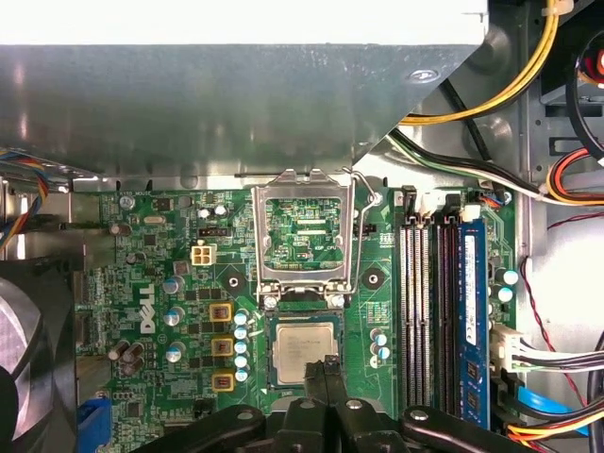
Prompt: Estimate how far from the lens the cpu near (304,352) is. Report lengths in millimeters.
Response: That's 198 millimeters.

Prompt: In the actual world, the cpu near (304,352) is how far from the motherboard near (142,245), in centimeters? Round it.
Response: It's about 10 centimeters.

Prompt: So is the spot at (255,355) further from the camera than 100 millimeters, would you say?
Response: yes

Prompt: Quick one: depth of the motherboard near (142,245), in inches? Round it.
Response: Somewhere near 8 inches.

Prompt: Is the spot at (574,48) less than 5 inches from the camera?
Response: no

